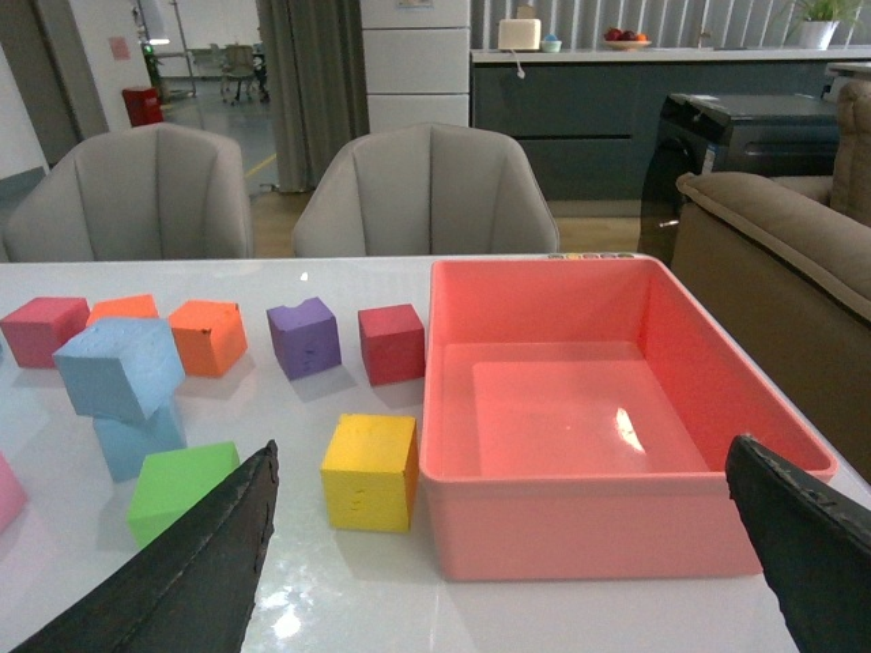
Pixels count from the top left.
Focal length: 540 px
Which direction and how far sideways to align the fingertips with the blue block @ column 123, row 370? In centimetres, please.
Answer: Close to 23.6 centimetres to the left.
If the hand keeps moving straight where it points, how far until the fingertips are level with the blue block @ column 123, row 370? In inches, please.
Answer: About 9.7 inches.
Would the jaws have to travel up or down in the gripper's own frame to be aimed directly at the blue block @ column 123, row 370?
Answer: Go down.
